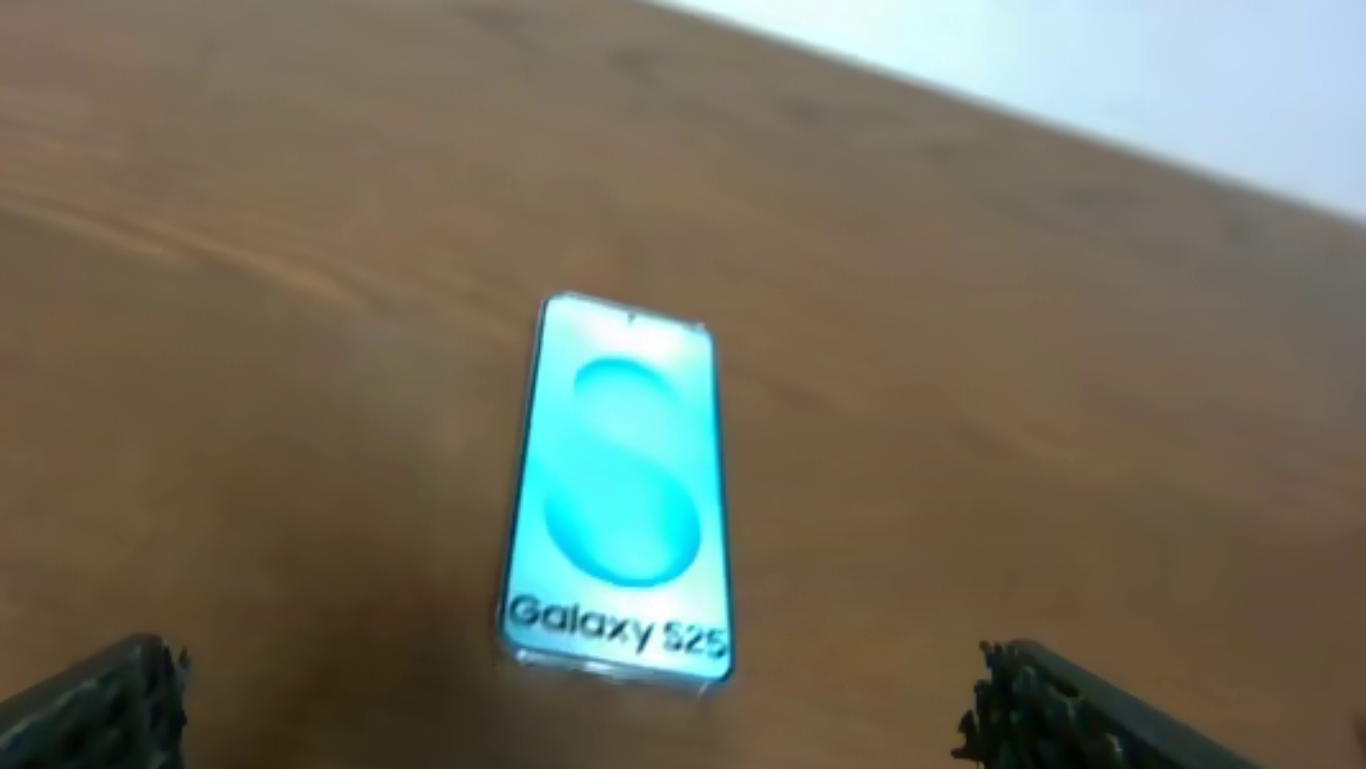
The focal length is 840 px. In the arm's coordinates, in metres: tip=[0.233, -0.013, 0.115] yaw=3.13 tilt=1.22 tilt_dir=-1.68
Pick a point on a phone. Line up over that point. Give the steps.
Phone: pixel (624, 488)
Where the gripper would land: below the image
Error right in the image ≈ 0.049 m
Error up in the image ≈ 0.120 m
Image right, in the arm's axes = (cos(yaw), sin(yaw)) = (cos(3.13), sin(3.13)) = (-1.000, 0.012)
Image up, in the arm's axes = (-sin(yaw), cos(yaw)) = (-0.012, -1.000)
Move = error right × image right + error up × image up = 0.049 × (-1.000, 0.012) + 0.120 × (-0.012, -1.000) = (-0.050, -0.119) m
Goal = tip + move = (0.233, -0.013) + (-0.050, -0.119) = (0.183, -0.132) m
Distance to move = √((-0.050)² + (-0.119)²) = 0.129 m
Lined up to begin with (within 0.02 m)? 0.129 ≥ 0.02, so no
